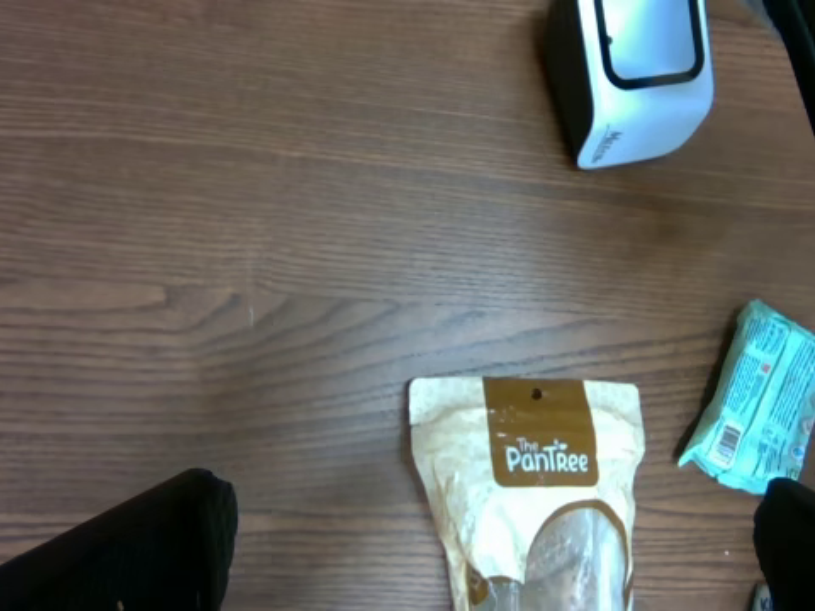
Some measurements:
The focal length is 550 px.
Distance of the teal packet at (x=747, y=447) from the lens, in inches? 14.1 in.
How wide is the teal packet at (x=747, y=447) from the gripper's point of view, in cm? 7.2 cm.
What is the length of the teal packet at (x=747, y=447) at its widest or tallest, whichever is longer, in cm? 11.8 cm.
